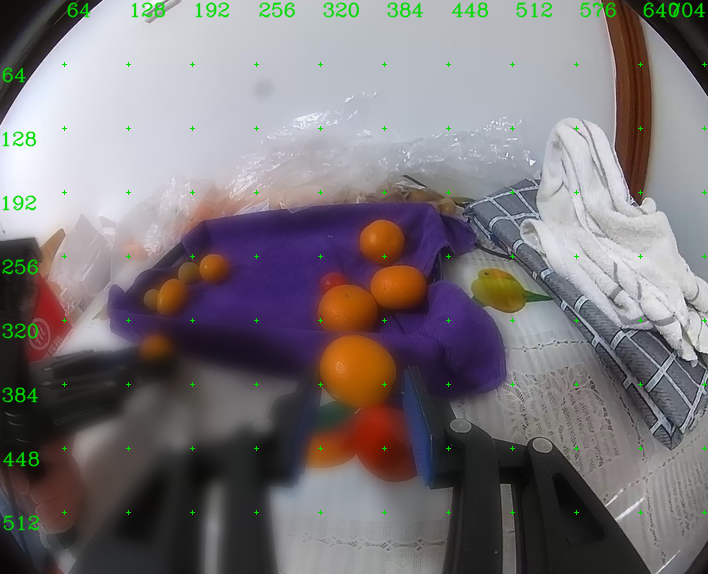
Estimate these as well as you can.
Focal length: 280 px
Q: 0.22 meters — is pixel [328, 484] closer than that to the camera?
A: Yes.
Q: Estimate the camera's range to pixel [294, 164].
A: Maybe 0.372 meters.
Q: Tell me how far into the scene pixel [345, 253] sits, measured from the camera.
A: Close to 0.287 meters.
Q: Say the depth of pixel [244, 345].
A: Looks like 0.173 meters.
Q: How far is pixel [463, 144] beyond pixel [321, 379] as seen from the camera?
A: 0.146 meters behind.
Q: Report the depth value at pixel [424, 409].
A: Estimated at 0.083 meters.
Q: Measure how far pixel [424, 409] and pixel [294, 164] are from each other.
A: Roughly 0.379 meters in a straight line.
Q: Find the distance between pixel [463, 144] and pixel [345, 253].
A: Close to 0.177 meters.
